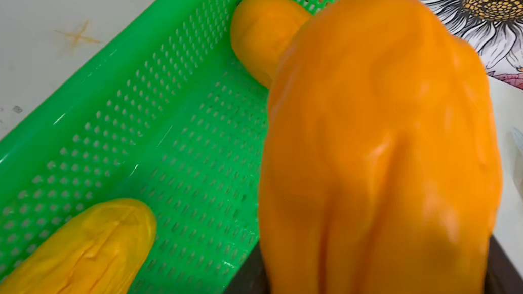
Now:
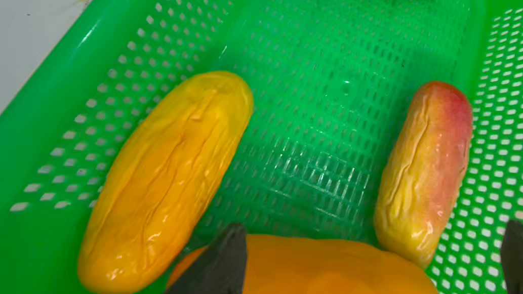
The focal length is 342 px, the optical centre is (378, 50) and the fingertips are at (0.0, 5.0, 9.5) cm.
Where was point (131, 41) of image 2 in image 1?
[38, 174]
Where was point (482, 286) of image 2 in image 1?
out of view
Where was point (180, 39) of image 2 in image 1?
[88, 166]
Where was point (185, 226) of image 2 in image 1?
out of view
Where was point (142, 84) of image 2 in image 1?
[34, 218]
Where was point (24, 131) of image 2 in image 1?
out of view
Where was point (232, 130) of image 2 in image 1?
[128, 267]
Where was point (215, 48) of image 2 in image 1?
[123, 171]
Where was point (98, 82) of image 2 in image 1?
out of view
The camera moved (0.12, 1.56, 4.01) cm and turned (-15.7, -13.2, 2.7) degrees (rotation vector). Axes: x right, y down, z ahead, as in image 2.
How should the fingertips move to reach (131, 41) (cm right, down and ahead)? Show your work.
Same point in image 1: (38, 174)
Lens distortion: small
Corrected for the turn = (38, 174) rotated by (15.7, 13.2, -2.7) degrees = (183, 74)
Disparity in x = 183 - 131 = 52 px
Pixels from centre = 183 - 378 = -195 px
Depth = (focal length * move right - pixels from centre * move ahead) / disparity = (342 * 0.12 - (-195) * 4.01) / 52 = (41.04 - (-781.95)) / 52 = 822.99 / 52 = 15.8 cm
Right of the camera = (x - centre x) * depth / focal length = (131 - 378) * 15.8 / 342 = -11.4 cm
Down from the camera = (y - centre y) * depth / focal length = (41 - 50) * 15.8 / 342 = -0.4 cm
Offset = (right, down, depth) - fingertips = (-11.4, -0.4, 15.8) - (0.0, 5.0, 9.5) = (-11.4, -5.4, 6.3) cm
Would closing now pinch that exact spot? no
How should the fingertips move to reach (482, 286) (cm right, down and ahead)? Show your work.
Same point in image 1: out of view, so can't triangulate
Depth ~ 20.6 cm
Right of the camera ~ 6.3 cm
Down from the camera ~ 13.4 cm
Offset = (right, down, depth) - fingertips = (6.3, 13.4, 20.6) - (0.0, 5.0, 9.5) = (6.3, 8.4, 11.1) cm
Would closing now pinch that exact spot? no
